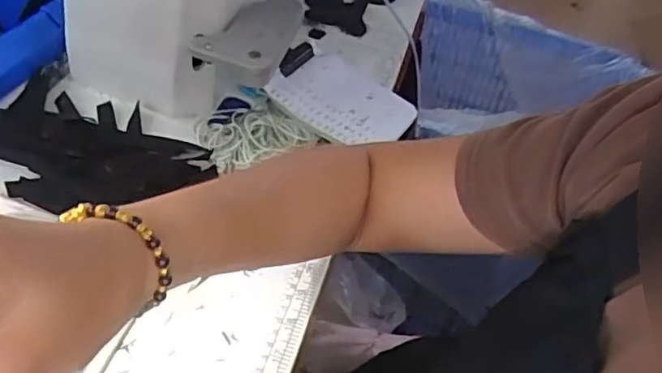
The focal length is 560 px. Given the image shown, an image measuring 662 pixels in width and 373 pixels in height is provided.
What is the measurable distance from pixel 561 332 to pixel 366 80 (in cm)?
40.1

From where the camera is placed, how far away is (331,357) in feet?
1.895

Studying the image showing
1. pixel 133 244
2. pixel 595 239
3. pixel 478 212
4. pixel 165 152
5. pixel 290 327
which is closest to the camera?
pixel 133 244

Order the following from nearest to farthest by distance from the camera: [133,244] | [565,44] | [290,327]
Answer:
[133,244] → [290,327] → [565,44]

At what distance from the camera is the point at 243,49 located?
454 mm

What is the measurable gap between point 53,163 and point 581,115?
36.9cm

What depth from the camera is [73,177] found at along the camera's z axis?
424 millimetres

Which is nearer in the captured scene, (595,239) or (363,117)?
(595,239)

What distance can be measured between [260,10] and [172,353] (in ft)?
0.961

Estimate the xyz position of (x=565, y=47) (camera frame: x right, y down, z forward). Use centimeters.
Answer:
(42.8, -25.3, 101.8)

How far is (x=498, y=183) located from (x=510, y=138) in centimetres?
2.8

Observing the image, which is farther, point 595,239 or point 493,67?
point 493,67

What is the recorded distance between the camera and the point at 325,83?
571 millimetres

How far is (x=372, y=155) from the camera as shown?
377mm

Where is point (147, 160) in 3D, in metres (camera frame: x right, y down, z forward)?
(-0.147, -0.021, 0.447)

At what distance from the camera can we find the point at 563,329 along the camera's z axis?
237 mm

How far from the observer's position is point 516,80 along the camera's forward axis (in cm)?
109.5

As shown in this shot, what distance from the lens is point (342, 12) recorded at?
27.40 inches

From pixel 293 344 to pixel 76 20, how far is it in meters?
0.330

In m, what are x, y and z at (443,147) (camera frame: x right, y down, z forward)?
(0.071, -0.024, 0.351)

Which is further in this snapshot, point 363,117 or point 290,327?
point 363,117

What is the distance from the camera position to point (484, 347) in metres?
0.279

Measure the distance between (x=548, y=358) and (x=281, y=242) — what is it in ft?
0.495
